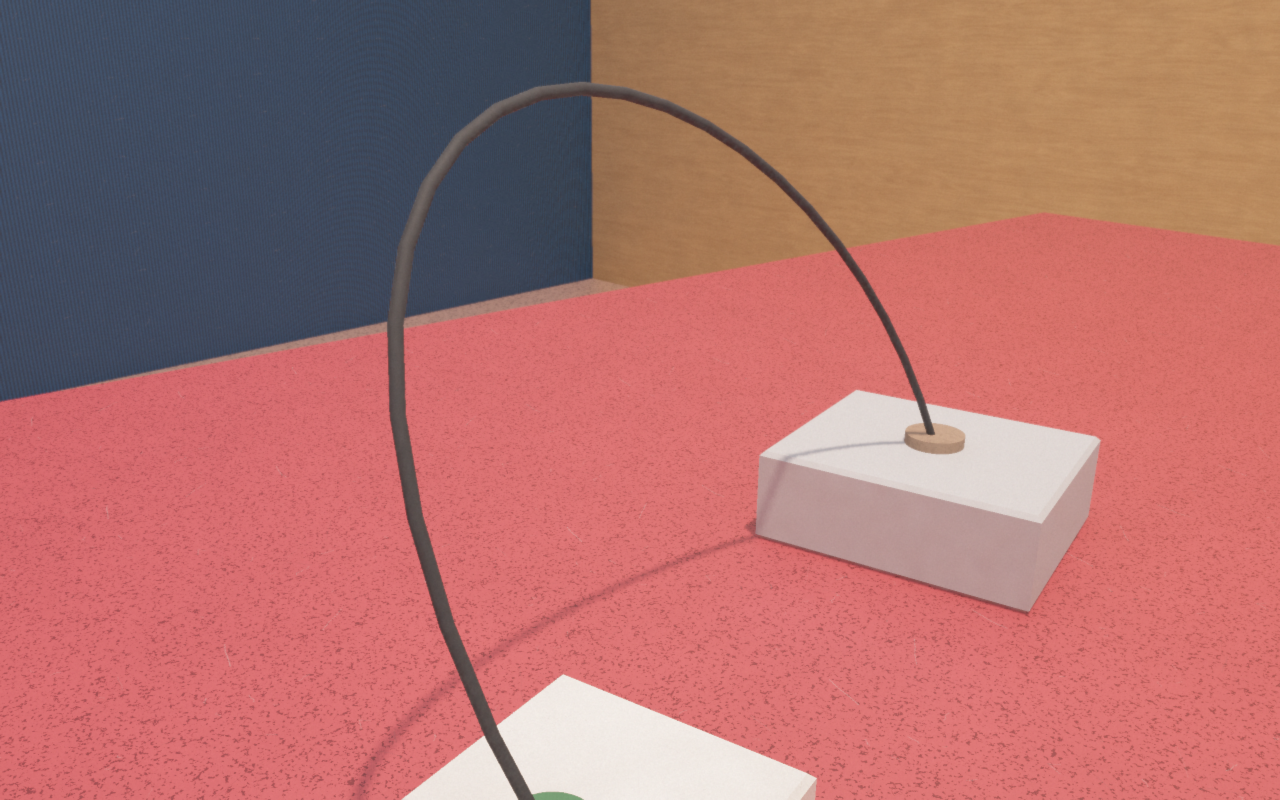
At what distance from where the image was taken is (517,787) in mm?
249

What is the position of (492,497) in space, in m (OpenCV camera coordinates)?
(-0.071, 0.047, 0.511)

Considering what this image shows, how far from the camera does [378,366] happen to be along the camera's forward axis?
0.71m

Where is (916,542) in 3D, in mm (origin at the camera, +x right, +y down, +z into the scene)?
(111, 57, 429)

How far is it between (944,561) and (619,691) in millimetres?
147

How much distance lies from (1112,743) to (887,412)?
0.658ft

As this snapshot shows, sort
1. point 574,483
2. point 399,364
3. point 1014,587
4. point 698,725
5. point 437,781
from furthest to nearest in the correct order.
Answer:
1. point 574,483
2. point 1014,587
3. point 698,725
4. point 437,781
5. point 399,364

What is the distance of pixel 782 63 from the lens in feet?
10.83

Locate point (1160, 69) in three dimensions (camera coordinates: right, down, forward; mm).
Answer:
(1252, -795, 2558)

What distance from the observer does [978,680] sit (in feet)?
1.21

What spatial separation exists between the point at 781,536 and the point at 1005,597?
0.10 metres

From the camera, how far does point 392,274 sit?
11.398 ft

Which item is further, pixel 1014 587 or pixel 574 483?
pixel 574 483

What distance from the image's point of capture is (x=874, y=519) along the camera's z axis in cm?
43.6

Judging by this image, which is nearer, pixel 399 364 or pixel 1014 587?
pixel 399 364

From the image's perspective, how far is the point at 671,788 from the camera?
0.28 meters

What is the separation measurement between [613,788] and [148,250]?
2981 mm

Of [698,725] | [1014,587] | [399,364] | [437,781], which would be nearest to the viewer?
[399,364]

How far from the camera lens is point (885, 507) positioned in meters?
0.43

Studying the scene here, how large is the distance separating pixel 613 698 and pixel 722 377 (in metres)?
0.40

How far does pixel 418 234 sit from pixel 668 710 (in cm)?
19.1

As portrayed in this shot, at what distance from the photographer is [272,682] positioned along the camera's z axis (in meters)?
0.36
